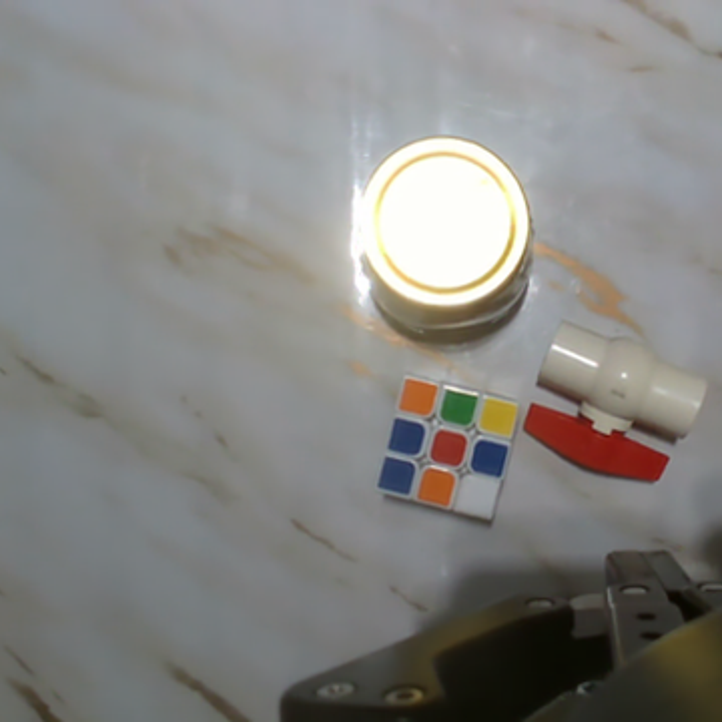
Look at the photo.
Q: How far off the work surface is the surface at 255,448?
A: 0 mm
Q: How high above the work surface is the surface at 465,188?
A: 89 mm
